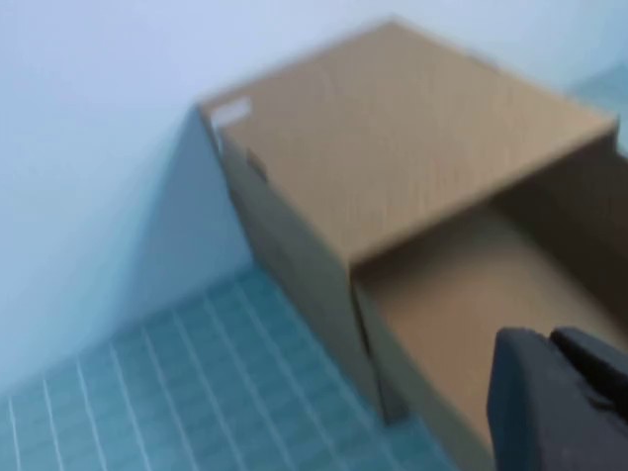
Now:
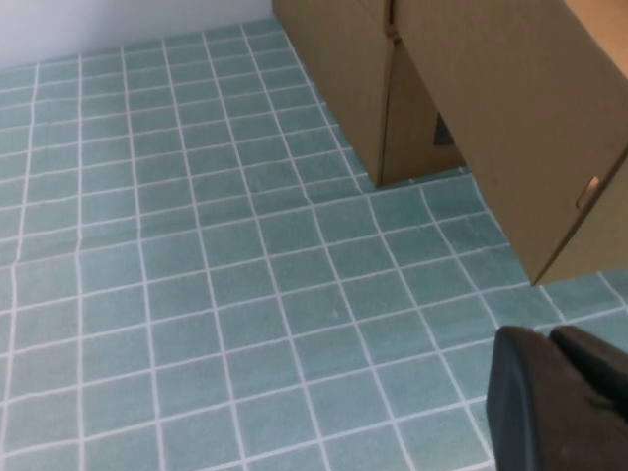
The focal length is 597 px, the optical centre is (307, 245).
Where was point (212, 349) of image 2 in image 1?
out of view
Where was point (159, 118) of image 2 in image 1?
[197, 400]
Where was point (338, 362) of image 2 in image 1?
out of view
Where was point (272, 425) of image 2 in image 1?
out of view
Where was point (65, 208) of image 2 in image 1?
out of view
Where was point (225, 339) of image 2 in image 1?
out of view
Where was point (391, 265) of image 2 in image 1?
out of view
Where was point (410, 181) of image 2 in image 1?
[410, 417]
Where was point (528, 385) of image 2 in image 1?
on the gripper
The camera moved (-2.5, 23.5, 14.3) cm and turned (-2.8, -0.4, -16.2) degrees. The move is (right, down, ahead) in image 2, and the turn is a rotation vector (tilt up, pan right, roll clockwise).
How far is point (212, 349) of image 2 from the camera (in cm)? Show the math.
Same point in image 1: out of view, so can't triangulate
Depth by eye ≈ 40.9 cm
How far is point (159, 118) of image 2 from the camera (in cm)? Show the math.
Same point in image 1: (197, 400)
Lens distortion: small
Without the rotation = (197, 400) rotated by (2.8, 0.4, 16.2) degrees = (168, 334)
Shift in y = 334 - 118 = 216 px
Pixels from centre = 334 - 245 = 89 px
Depth = (focal length · move down - pixels from centre · move ahead) / shift = (597 · 23.5 - 89 · 14.3) / 216 = (14029.5 - 1272.7) / 216 = 12756.8 / 216 = 59.1 cm
